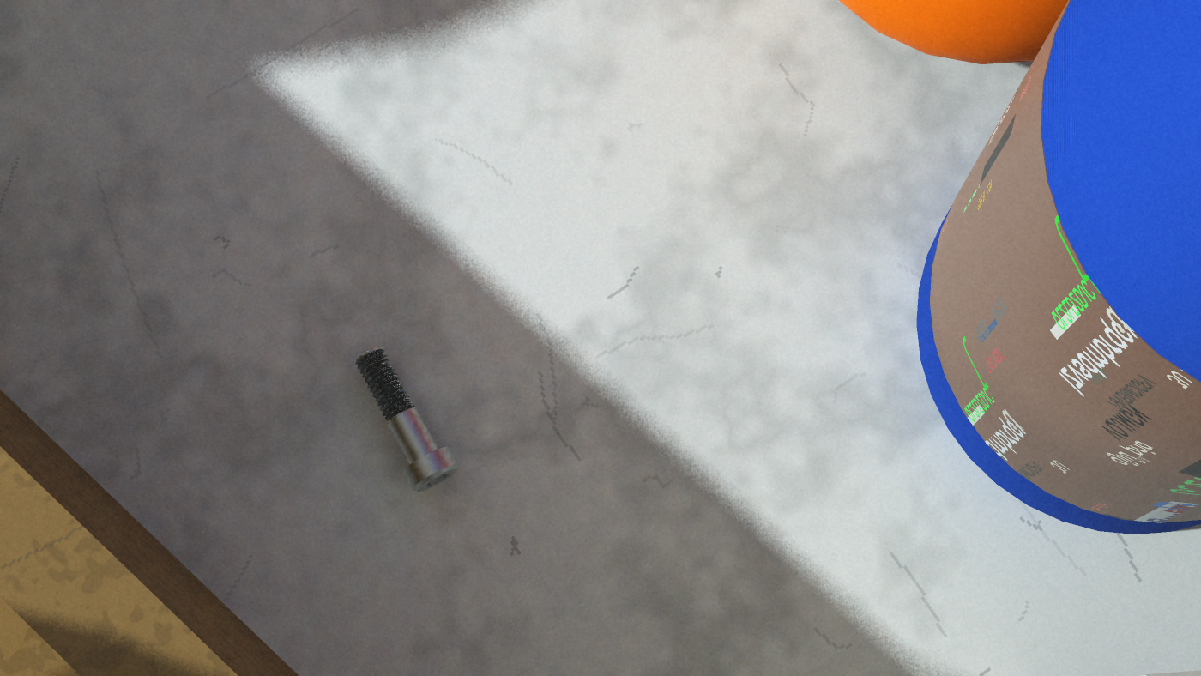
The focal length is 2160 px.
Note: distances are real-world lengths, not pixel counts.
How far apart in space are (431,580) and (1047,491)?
0.091 metres

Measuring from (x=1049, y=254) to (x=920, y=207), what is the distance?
95 mm

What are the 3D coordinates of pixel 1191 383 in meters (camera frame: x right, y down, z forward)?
(0.062, 0.005, 0.227)

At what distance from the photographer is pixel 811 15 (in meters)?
0.338

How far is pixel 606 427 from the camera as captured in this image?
1.066 feet

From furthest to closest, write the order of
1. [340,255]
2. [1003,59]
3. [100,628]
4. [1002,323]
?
[340,255] > [1003,59] > [1002,323] > [100,628]

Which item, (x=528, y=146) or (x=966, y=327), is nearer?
(x=966, y=327)

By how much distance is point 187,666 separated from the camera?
244 mm

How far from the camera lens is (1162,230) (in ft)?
0.682

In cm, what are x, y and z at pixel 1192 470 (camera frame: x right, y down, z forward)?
(7.2, 1.6, 26.2)

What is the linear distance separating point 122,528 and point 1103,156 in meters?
0.144

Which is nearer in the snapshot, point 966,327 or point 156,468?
point 966,327

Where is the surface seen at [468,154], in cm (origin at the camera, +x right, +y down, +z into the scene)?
(-2.0, -2.8, 33.4)

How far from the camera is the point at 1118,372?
0.240 metres

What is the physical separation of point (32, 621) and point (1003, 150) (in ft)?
0.411

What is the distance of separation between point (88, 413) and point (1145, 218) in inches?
6.95

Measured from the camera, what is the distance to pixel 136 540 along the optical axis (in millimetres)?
291

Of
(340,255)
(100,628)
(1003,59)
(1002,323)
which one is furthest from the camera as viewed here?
(340,255)

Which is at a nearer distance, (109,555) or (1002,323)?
(109,555)

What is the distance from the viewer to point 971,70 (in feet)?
1.102

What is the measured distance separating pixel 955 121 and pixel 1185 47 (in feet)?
0.436

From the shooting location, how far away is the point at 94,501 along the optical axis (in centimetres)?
29.0

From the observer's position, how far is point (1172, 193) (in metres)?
0.205
